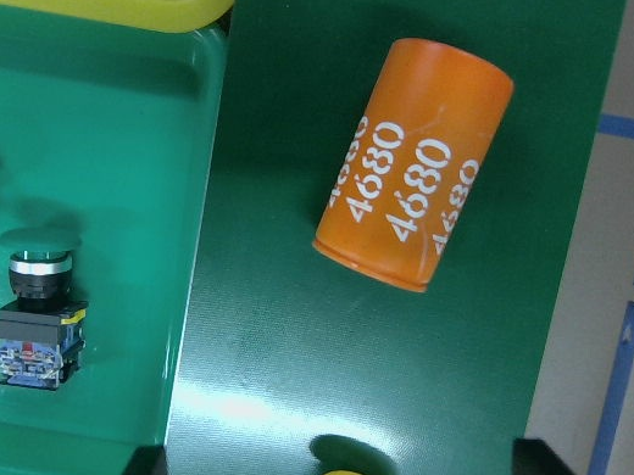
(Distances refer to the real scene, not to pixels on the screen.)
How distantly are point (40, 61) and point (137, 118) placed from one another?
0.189 ft

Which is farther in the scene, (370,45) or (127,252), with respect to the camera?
(127,252)

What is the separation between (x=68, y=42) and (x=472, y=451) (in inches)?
10.83

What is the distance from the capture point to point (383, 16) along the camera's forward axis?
223 millimetres

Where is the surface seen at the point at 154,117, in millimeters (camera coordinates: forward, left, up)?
(294, 85, 63)

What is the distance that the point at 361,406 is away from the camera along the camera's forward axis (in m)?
0.237

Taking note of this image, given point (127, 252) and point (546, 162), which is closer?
point (546, 162)

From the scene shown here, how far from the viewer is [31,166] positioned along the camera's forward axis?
29.6 centimetres

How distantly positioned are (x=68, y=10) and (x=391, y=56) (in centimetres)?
16.2

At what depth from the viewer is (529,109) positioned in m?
0.225

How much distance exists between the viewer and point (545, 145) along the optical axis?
8.90 inches

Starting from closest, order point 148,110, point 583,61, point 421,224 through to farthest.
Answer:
1. point 421,224
2. point 583,61
3. point 148,110

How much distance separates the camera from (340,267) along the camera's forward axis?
0.760ft

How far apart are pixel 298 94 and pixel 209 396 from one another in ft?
0.427

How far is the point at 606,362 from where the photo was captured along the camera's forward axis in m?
0.312

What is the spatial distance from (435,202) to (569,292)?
162 mm

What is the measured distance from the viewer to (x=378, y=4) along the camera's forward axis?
0.730ft

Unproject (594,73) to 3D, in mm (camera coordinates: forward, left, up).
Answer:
(223, -106, 63)

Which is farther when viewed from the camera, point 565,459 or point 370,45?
point 565,459

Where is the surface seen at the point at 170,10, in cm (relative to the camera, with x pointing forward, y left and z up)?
(26.1, 6.8, 10.5)

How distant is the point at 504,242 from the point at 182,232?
162 mm

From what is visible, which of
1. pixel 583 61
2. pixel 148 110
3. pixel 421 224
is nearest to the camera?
pixel 421 224

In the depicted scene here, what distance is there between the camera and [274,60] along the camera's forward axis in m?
0.224
